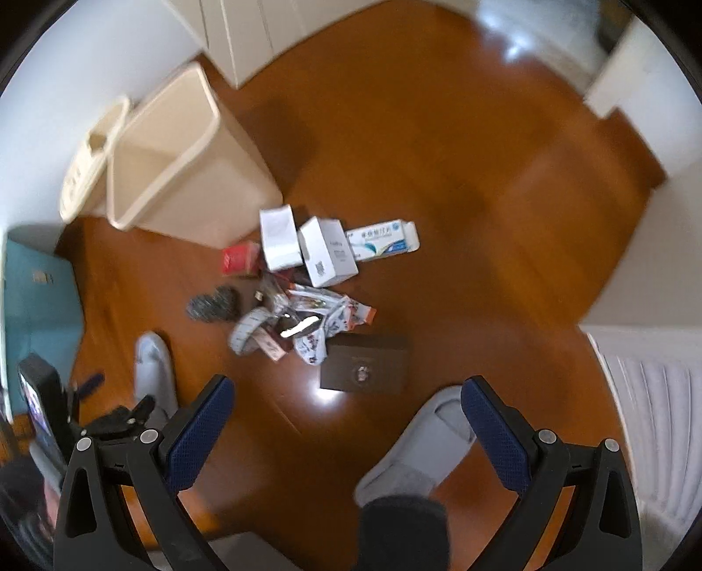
How far is the spot at pixel x=443, y=230 from where the picture was taken?
Answer: About 42.2 centimetres.
Which is at less depth: the spot at pixel x=231, y=172 or the spot at pixel x=167, y=312?
Answer: The spot at pixel x=231, y=172.
What's the distance to the spot at pixel x=179, y=369 from the camera position?
Answer: About 50.0 centimetres.
I want to know how far the spot at pixel x=151, y=261 is from the camera.
Answer: About 52.8 centimetres.
How far is the spot at pixel x=257, y=218 from me, looking through this camera?
Answer: About 46.9 centimetres.
What's the distance to the spot at pixel x=248, y=450 from the camera position?
Answer: About 46.6 centimetres.
